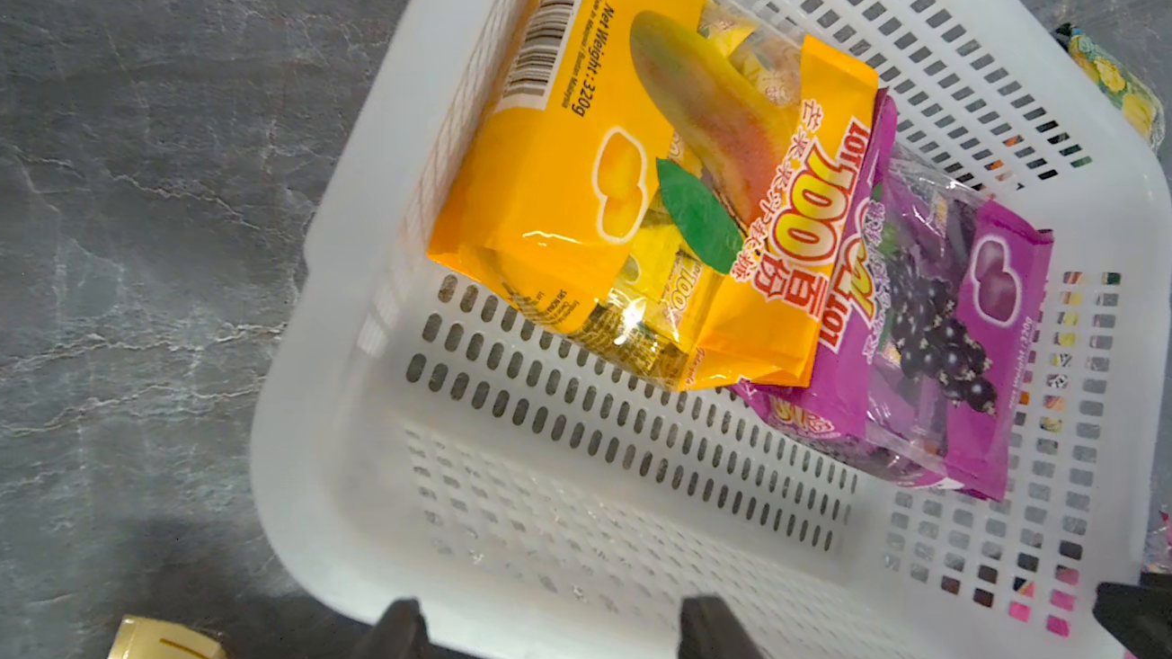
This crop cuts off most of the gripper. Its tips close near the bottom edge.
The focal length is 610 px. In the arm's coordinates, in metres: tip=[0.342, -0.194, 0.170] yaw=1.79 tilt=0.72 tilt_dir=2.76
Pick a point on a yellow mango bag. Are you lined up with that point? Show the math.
Yellow mango bag: at (609, 155)
Spot straight below the gripper: (432, 525)
Offset right in the image ≈ 0.062 m
Offset up in the image ≈ 0.102 m
Image right, in the arm's axes = (cos(yaw), sin(yaw)) = (cos(1.79), sin(1.79)) = (-0.217, 0.976)
Image up, in the arm's axes = (-sin(yaw), cos(yaw)) = (-0.976, -0.217)
Move = offset right × image right + offset up × image up = 0.062 × (-0.217, 0.976) + 0.102 × (-0.976, -0.217) = (-0.113, 0.038) m
Goal = tip + move = (0.342, -0.194) + (-0.113, 0.038) = (0.229, -0.156) m
Distance to move = √((-0.113)² + 0.038²) = 0.119 m
Lined up (within 0.02 m)? 0.119 ≥ 0.02, so no
